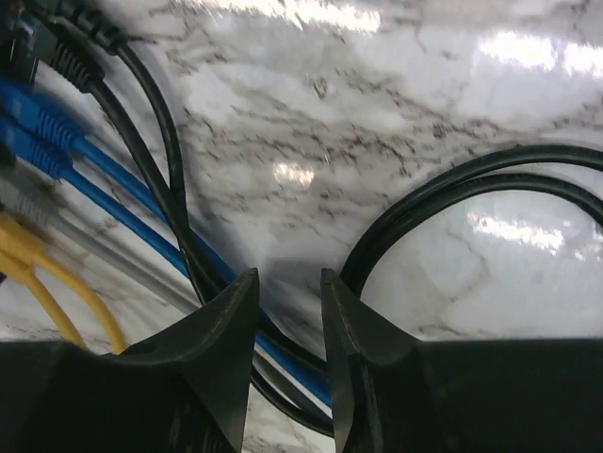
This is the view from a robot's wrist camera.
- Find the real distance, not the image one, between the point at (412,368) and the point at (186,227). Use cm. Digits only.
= 12.2
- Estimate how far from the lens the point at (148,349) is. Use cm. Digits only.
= 7.2
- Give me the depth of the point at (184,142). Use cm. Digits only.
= 14.6
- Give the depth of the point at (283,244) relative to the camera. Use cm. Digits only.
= 15.1
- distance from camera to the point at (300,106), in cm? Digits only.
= 12.7
